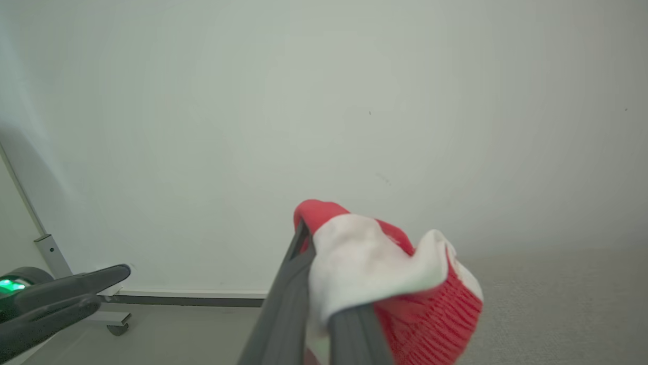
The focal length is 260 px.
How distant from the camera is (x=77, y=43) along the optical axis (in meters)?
0.667

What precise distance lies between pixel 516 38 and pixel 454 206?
0.376 m

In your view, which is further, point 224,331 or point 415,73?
point 224,331

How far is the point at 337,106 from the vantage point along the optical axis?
620 millimetres

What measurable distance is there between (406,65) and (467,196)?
0.342 metres

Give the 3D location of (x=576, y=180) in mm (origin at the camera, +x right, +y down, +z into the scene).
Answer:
(588, -5, 581)

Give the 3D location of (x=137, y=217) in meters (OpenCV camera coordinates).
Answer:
(-0.612, 0.115, 0.823)

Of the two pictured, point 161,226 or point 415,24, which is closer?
point 415,24

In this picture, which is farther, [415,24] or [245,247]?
[245,247]

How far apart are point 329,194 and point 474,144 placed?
365 mm

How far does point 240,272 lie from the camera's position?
0.828 meters

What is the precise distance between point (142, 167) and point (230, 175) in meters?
0.283

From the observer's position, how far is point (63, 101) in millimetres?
731

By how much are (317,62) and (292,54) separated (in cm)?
6.1

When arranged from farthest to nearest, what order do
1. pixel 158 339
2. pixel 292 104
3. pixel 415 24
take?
pixel 158 339
pixel 292 104
pixel 415 24

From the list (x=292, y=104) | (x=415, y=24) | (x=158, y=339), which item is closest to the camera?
(x=415, y=24)

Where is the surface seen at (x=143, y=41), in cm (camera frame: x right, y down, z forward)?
(-44.5, -34.7, 64.1)

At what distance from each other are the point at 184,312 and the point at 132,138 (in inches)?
24.26

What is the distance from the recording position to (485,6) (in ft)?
1.690

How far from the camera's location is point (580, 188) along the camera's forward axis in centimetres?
58.4

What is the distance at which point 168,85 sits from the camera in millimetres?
669

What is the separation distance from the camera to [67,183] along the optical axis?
0.826 meters

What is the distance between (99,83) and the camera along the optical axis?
27.37 inches
